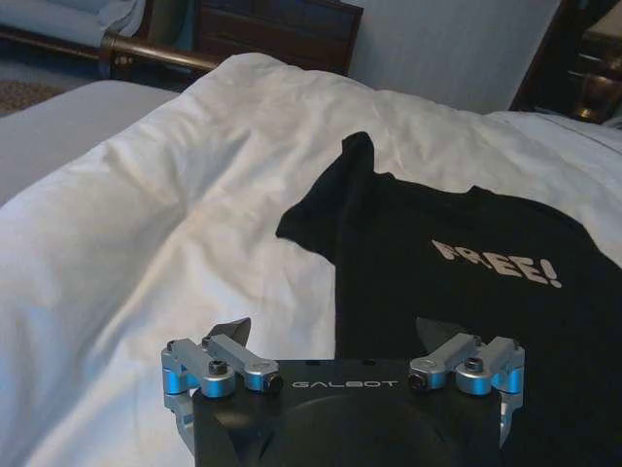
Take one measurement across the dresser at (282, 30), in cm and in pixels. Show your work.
Actual size ≈ 112.3 cm
Edges: (194, 19), (354, 39)
Size in the image = sqrt((354 - 194)^2 + (39 - 19)^2) = 161 px
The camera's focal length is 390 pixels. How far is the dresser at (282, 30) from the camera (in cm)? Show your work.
Depth = focal length * actual size / size in the image = 390 * 112.3 / 161 = 272.0 cm
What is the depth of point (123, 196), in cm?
39.9
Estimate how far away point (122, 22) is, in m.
2.484
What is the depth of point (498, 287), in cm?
43.3
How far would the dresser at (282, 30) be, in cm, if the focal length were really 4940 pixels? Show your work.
Depth = focal length * actual size / size in the image = 4940 * 112.3 / 161 = 3445.7 cm
